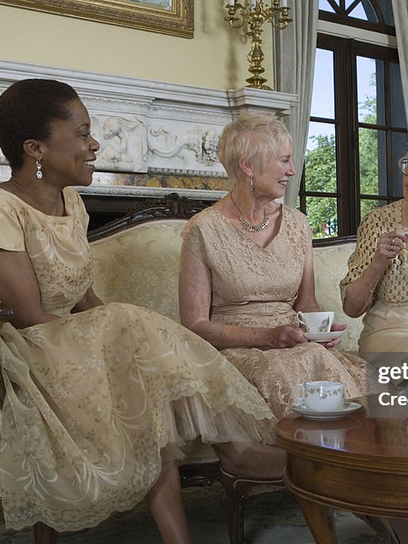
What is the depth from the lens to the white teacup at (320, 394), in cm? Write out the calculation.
Opposite edges: (295, 396), (345, 396)
True size across the view ≈ 11.3 cm
Size in pixels = 345 - 295 = 50 px
Focal length ≈ 830 px
Depth = focal length * true size / size in pixels = 830 * 11.3 / 50 = 187.6 cm
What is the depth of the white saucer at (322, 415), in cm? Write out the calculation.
Opposite edges: (293, 412), (361, 407)
True size across the view ≈ 15.4 cm
Size in pixels = sqrt((361 - 293)^2 + (412 - 407)^2) = 68 px
Depth = focal length * true size / size in pixels = 830 * 15.4 / 68 = 188.0 cm
